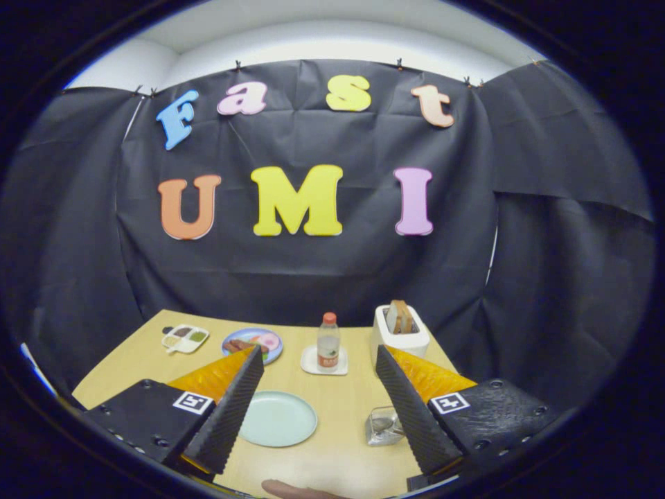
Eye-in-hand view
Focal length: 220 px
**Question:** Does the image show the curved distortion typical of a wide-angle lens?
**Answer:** Yes, the image shows strong fisheye-style distortion with dark, rounded borders.

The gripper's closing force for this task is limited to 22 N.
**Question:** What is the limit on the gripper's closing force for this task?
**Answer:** The gripper's closing force is limited to 22 N.

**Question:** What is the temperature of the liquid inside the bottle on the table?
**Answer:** The temperature of the liquid cannot be determined from the photo.

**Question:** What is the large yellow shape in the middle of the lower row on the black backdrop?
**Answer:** The letter M

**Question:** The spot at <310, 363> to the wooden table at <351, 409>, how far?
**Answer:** around 0.223 m

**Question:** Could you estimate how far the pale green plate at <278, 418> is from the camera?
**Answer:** around 0.359 m

